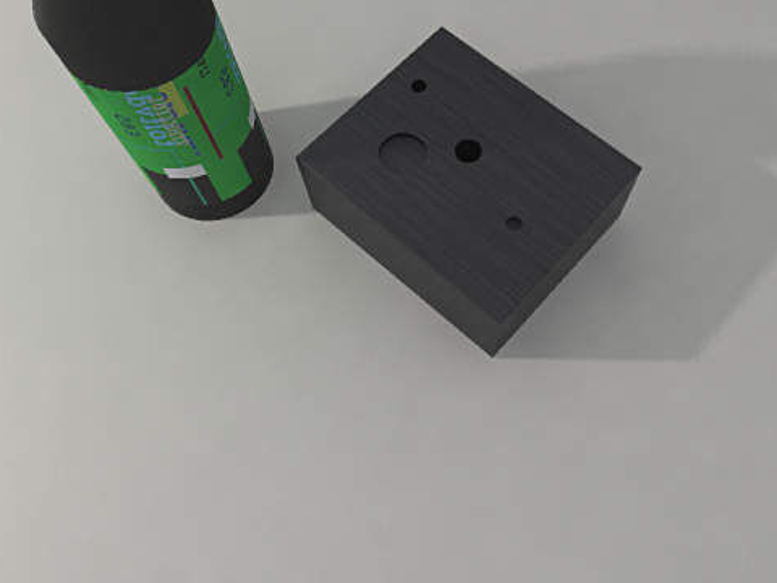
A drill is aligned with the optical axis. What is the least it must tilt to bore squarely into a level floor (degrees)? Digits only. 22
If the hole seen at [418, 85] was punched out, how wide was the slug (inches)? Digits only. 0.3
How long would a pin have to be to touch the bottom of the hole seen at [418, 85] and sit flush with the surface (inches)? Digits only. 0.3
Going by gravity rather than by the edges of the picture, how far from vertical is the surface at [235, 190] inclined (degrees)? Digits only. 1
